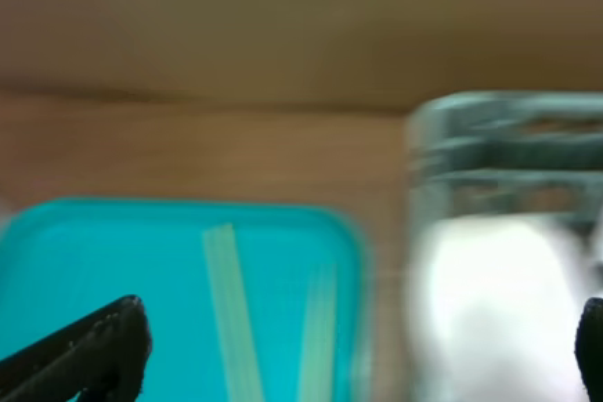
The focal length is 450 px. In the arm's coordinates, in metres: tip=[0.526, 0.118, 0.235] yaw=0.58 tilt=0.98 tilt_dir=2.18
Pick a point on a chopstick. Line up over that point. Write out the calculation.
Chopstick: at (219, 241)
Going straight down, the gripper lands at: (378, 397)
Offset right in the image ≈ -0.127 m
Offset up in the image ≈ 0.113 m
Image right, in the arm's axes = (cos(yaw), sin(yaw)) = (cos(0.58), sin(0.58)) = (0.836, 0.548)
Image up, in the arm's axes = (-sin(yaw), cos(yaw)) = (-0.548, 0.836)
Move = offset right × image right + offset up × image up = -0.127 × (0.836, 0.548) + 0.113 × (-0.548, 0.836) = (-0.168, 0.025) m
Target = tip + move = (0.526, 0.118) + (-0.168, 0.025) = (0.358, 0.143) m
Length of the move = √((-0.168)² + 0.025²) = 0.170 m
Already lined up (within 0.02 m)? 0.170 ≥ 0.02, so no
